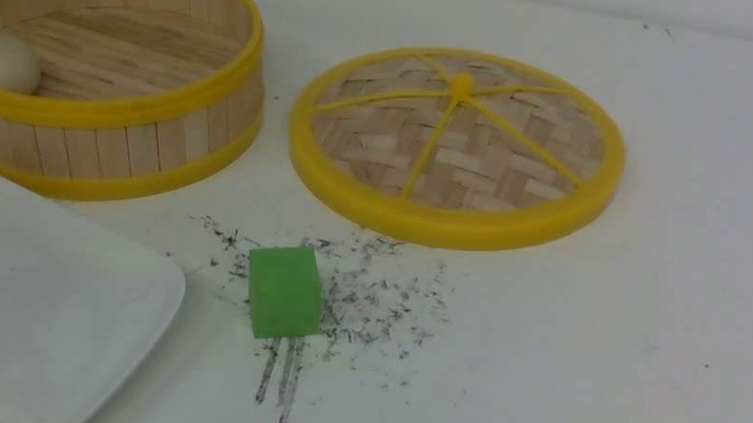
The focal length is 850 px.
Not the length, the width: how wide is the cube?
Around 0.036 m.
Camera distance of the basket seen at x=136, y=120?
Around 0.504 m.
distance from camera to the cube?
Around 0.442 m.
